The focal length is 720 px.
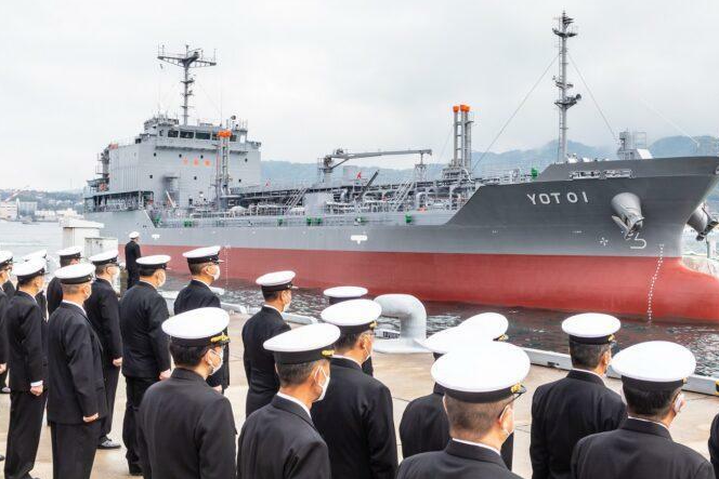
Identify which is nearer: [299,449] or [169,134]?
[299,449]

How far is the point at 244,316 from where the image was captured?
1300 centimetres

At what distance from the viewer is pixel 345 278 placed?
23.6 metres

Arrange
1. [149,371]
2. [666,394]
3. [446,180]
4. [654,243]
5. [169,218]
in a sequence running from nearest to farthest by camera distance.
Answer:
[666,394]
[149,371]
[654,243]
[446,180]
[169,218]

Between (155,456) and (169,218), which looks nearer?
(155,456)

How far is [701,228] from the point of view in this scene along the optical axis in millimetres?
18880

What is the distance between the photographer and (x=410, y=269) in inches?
841

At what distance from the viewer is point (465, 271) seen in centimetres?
2016

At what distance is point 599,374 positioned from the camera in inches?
120

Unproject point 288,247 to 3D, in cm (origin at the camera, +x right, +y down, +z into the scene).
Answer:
(-247, 25, 2578)

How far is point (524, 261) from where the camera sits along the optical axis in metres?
19.0

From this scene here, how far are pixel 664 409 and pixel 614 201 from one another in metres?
15.8

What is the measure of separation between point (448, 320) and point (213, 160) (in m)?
21.2

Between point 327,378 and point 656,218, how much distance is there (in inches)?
646

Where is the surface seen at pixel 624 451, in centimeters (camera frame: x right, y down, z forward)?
(83, 66, 221)

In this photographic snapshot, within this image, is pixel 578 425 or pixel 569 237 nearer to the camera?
pixel 578 425

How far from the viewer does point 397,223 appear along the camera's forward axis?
70.4 ft

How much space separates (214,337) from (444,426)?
98 centimetres

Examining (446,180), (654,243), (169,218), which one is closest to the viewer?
(654,243)

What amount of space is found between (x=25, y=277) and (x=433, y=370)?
423 centimetres

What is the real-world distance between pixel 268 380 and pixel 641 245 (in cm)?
1495

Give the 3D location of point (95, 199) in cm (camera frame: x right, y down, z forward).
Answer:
(-1376, -217, 3921)

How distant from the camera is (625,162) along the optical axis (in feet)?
57.7
